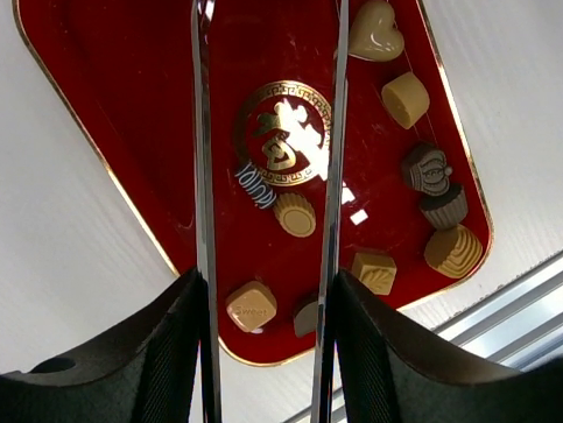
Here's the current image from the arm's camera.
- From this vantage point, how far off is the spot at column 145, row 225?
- 235 millimeters
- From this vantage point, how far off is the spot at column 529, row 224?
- 279 millimeters
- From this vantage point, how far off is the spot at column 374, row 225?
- 267 millimeters
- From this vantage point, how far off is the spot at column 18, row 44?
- 220 millimeters
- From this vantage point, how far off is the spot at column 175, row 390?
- 92 millimeters
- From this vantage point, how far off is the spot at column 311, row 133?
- 245 millimeters
